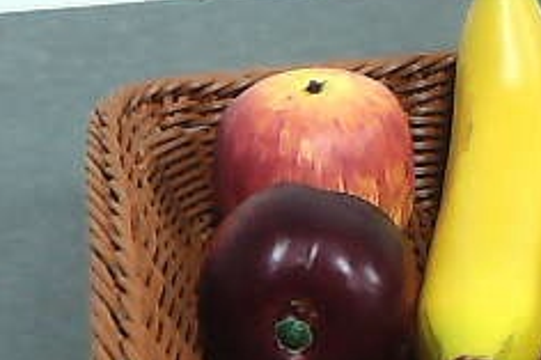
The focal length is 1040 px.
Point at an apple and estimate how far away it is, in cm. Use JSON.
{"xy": [319, 127], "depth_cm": 33.2}
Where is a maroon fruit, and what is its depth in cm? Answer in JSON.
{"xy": [310, 280], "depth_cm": 29.0}
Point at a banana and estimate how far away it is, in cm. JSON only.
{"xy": [489, 296], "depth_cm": 29.1}
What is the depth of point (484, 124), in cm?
35.5
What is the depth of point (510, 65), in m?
0.363
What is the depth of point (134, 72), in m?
0.596
